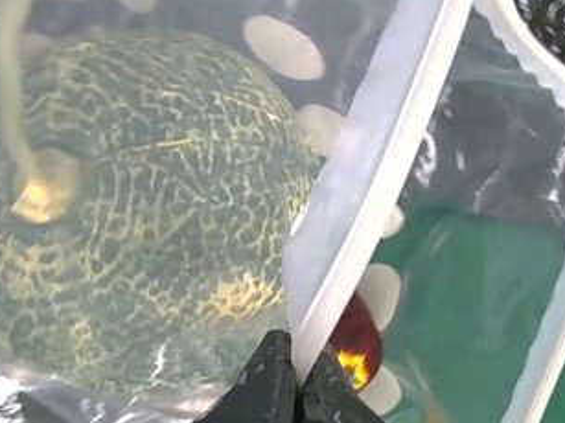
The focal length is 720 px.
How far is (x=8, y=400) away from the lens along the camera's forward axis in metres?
0.34

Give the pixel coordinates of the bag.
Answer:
[183,81]

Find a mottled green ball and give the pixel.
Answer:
(137, 228)

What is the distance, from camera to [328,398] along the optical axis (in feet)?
0.36

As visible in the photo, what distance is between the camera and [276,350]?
13.4 centimetres

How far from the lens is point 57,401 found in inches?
13.82

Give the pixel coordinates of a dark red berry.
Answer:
(354, 339)

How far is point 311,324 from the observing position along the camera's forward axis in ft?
0.45
